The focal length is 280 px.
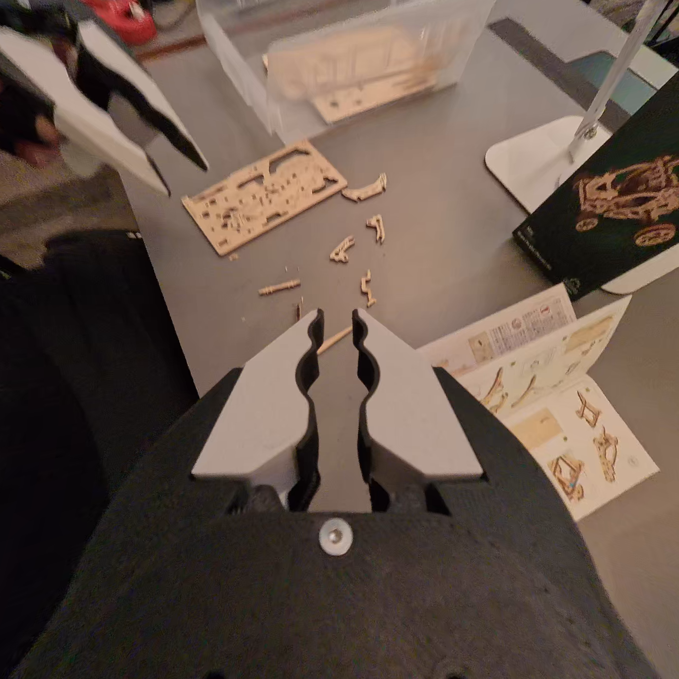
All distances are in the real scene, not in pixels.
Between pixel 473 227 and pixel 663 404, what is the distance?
237mm

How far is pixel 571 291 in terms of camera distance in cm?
27.3

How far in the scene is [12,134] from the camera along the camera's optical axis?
0.194 meters

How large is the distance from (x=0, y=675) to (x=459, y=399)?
0.922 feet

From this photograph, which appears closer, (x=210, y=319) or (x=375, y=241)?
(x=210, y=319)

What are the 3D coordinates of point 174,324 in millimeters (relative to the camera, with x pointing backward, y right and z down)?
(-271, -157, -14)

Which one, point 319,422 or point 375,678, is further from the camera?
point 319,422

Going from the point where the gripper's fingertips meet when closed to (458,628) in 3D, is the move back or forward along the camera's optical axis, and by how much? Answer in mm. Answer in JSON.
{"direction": "back", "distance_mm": 112}

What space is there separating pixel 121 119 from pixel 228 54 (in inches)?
7.56

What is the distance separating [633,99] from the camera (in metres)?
0.390

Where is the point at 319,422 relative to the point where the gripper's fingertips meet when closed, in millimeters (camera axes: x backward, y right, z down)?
(-92, -18, 86)

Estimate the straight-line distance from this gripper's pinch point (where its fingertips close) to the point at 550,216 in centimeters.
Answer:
25.0

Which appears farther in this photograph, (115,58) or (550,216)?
(550,216)

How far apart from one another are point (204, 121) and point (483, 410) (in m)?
0.465

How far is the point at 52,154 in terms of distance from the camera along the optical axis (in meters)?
0.216

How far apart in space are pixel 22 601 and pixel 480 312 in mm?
386

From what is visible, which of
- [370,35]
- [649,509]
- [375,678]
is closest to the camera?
[375,678]

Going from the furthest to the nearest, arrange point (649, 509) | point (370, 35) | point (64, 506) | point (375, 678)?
point (370, 35) > point (649, 509) > point (64, 506) > point (375, 678)

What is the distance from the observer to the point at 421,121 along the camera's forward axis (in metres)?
0.371

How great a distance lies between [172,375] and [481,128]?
465 millimetres

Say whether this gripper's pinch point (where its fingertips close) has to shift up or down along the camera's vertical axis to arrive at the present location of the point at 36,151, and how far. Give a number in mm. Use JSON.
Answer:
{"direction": "up", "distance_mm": 123}

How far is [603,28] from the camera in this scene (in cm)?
44.4

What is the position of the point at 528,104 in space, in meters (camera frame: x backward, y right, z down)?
(-0.383, 0.254, -0.316)

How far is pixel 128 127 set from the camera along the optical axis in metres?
0.232

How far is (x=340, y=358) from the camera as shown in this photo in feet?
0.865

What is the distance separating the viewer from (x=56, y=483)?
20.0cm

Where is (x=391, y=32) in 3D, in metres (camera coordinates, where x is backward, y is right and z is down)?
(-0.293, 0.054, -0.316)
